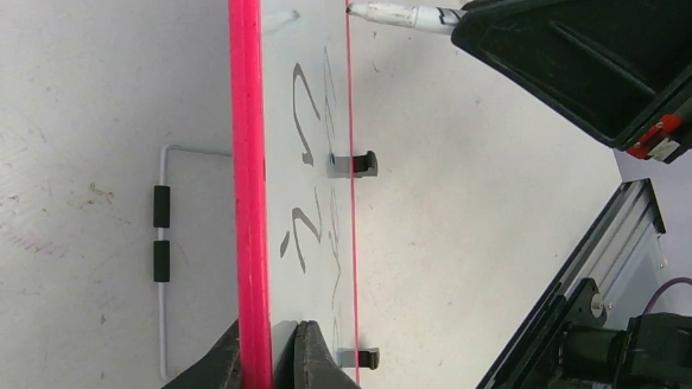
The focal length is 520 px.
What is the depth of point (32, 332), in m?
0.287
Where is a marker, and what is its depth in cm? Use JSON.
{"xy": [435, 20], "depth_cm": 21.2}
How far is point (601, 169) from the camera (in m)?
0.651
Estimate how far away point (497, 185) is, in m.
0.529
